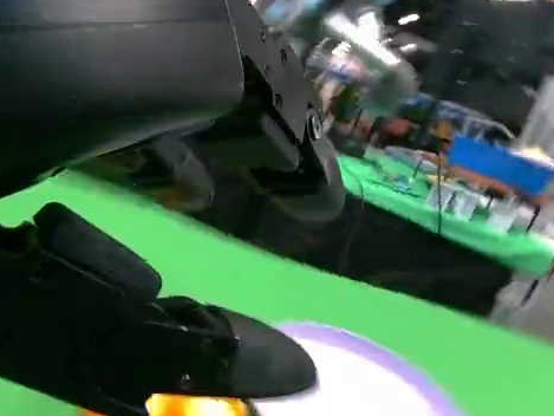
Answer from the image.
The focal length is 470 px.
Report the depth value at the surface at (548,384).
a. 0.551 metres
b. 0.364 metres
a
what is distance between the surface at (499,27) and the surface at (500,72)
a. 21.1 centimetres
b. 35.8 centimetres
a
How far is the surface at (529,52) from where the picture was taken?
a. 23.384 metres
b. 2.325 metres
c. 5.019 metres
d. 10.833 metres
b
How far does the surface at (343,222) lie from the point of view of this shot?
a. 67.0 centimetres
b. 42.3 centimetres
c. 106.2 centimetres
c
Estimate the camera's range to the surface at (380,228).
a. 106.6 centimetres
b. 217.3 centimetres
a
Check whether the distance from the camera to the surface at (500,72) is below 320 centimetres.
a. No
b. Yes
b
